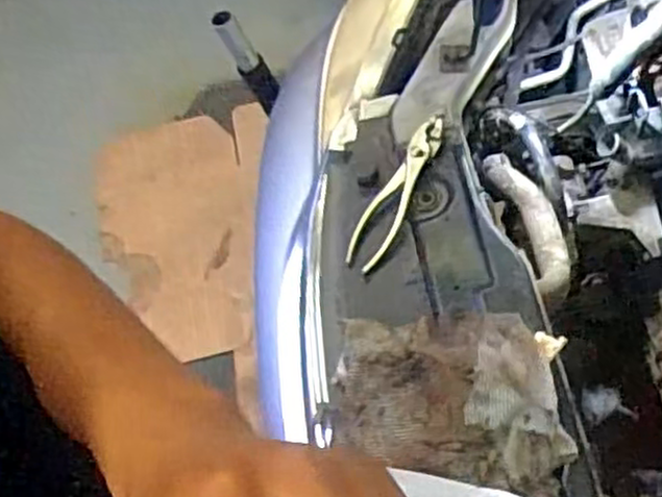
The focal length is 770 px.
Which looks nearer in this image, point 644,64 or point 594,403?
point 644,64

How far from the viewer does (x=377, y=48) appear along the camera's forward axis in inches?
38.91

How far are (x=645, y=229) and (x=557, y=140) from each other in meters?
0.180

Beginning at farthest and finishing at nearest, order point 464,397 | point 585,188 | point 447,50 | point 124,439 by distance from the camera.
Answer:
point 585,188 > point 447,50 > point 464,397 > point 124,439

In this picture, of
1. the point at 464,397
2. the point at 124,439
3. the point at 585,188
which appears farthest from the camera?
the point at 585,188

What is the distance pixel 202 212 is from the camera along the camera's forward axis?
6.411ft

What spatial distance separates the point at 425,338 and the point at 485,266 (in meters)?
0.105

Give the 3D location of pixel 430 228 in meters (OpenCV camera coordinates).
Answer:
(0.113, -0.022, 0.868)

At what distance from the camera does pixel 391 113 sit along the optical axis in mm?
979

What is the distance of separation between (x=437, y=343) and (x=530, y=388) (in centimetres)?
11.4

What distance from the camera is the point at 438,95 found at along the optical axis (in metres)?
0.956

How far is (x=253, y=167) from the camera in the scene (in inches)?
74.38

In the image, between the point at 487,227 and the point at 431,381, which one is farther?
the point at 487,227

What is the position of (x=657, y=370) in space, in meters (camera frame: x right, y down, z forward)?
(0.504, 0.187, 1.122)

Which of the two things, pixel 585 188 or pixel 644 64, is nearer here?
pixel 644 64

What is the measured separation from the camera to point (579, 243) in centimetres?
108.2

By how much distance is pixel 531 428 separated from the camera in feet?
2.330

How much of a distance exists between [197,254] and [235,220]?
145 millimetres

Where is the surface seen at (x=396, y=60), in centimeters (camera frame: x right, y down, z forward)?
(8.5, -22.9, 97.9)

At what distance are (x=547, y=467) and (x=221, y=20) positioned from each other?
0.799 metres

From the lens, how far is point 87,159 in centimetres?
221.8

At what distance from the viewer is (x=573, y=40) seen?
45.86 inches

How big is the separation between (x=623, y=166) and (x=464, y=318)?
0.409m
